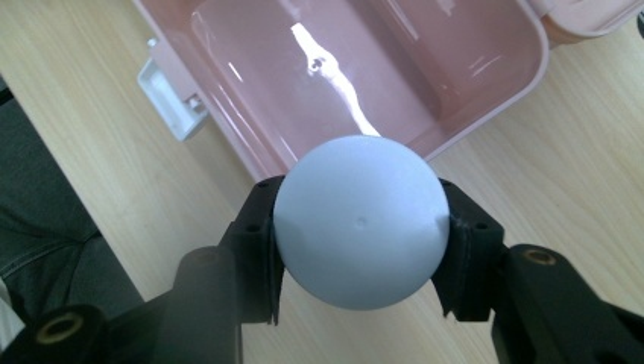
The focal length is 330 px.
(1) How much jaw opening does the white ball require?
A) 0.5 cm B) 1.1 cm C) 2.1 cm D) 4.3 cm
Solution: D
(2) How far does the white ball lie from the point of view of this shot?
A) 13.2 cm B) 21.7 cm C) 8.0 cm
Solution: C
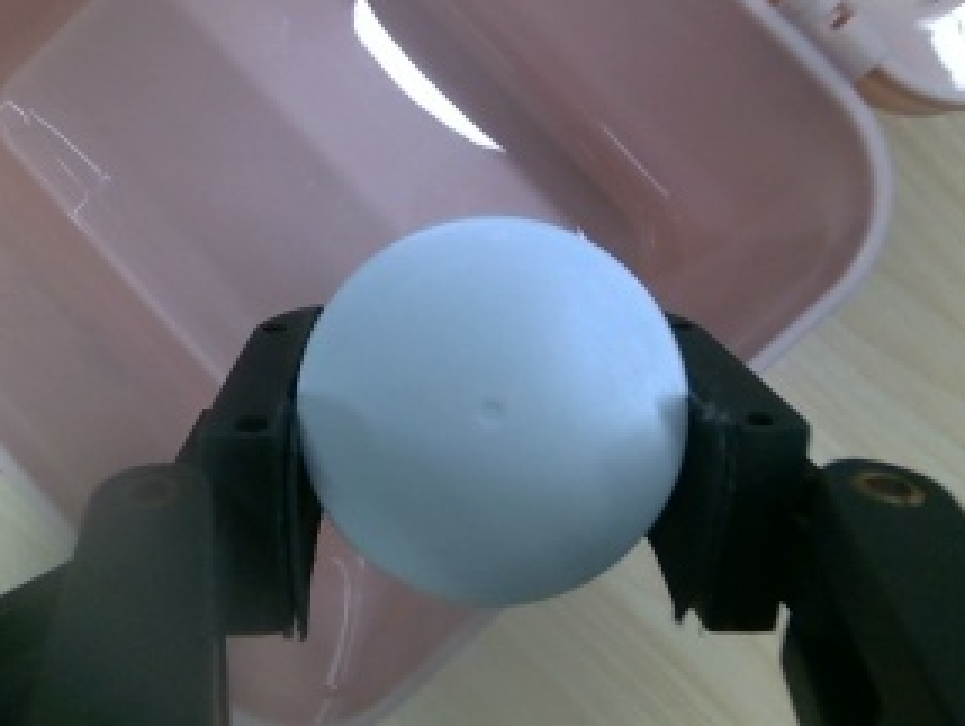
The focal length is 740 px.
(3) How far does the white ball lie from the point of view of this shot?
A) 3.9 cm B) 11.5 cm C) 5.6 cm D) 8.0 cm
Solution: D
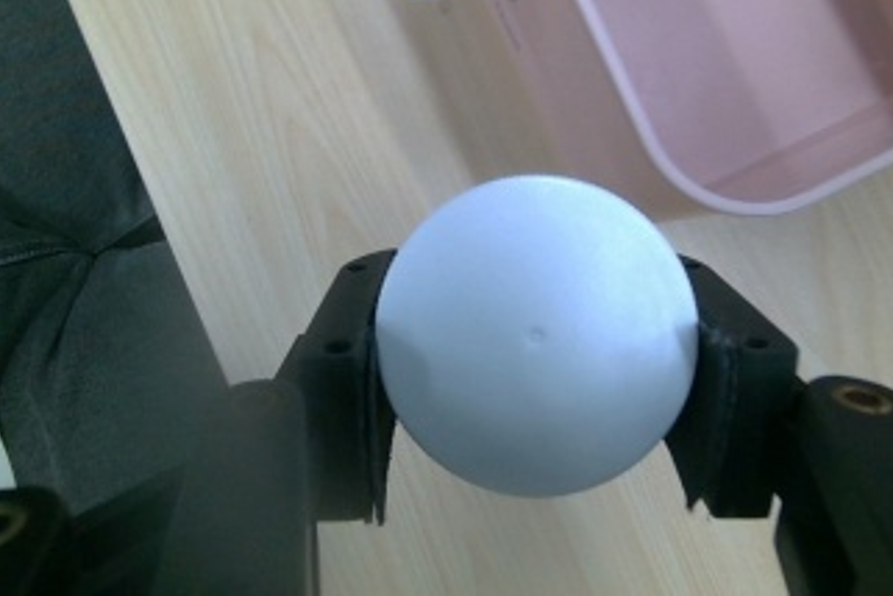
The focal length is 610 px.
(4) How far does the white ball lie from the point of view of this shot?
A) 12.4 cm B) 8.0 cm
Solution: B
